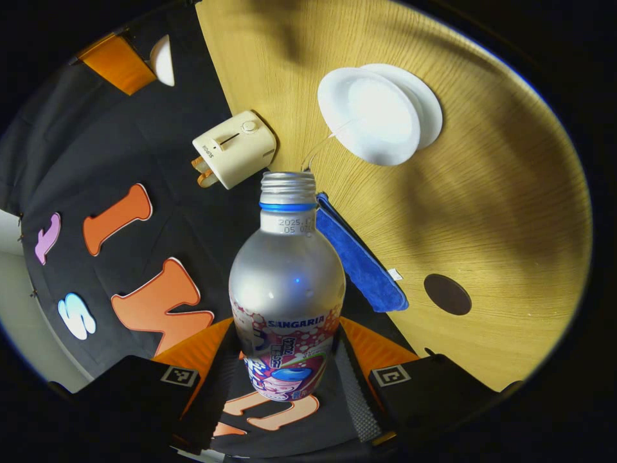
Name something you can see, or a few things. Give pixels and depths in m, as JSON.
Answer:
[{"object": "bottle", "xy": [287, 283], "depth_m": 0.085}]

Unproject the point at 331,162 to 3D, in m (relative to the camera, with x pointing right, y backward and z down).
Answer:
(0.040, -0.324, -0.130)

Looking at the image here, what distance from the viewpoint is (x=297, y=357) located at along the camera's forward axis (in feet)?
0.310

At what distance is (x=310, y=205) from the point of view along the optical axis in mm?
95

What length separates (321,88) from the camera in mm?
127

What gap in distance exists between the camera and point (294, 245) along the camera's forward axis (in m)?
0.093

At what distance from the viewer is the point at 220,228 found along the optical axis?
0.548 meters

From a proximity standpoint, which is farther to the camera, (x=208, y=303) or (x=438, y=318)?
(x=208, y=303)

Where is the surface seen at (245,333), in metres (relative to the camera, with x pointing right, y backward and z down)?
(-0.033, -0.096, 0.064)

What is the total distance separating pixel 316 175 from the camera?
40.3cm

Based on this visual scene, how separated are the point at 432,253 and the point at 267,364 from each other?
25.3cm

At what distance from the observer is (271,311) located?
84mm

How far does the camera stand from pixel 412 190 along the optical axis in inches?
8.35

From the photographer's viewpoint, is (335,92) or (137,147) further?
(137,147)

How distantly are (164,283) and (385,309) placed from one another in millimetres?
604

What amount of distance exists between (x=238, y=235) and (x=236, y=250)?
0.051m

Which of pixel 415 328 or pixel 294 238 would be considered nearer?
pixel 294 238

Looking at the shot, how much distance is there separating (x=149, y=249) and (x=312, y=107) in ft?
1.969
